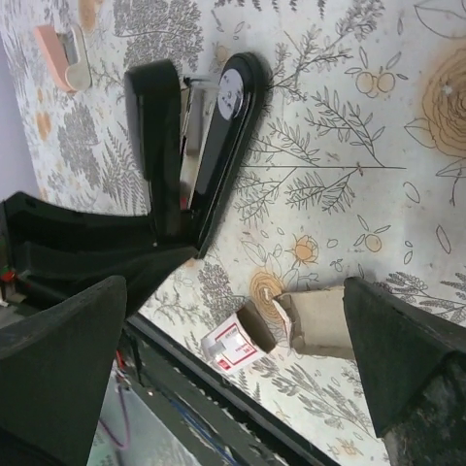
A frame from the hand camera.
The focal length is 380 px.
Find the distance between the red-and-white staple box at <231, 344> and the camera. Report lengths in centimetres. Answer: About 29.1 centimetres
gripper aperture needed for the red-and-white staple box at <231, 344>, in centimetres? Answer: About 3.8 centimetres
